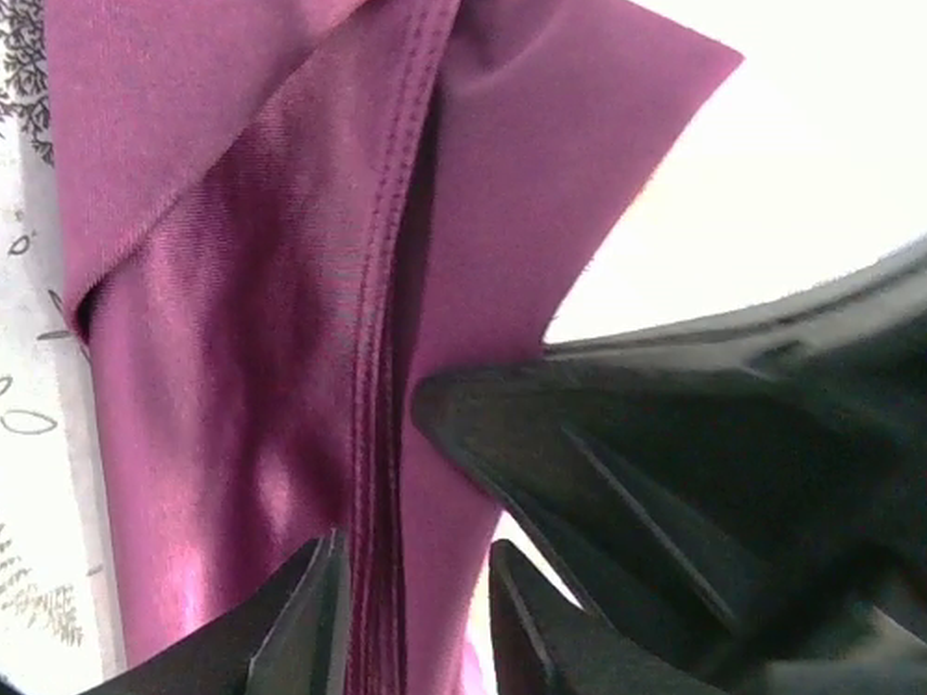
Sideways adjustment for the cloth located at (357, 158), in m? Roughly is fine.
0.01 m to the left

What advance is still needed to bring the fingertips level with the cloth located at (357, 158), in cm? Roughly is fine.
approx. 7 cm

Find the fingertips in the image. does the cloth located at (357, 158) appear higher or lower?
higher

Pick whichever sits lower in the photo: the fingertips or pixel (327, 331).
the fingertips

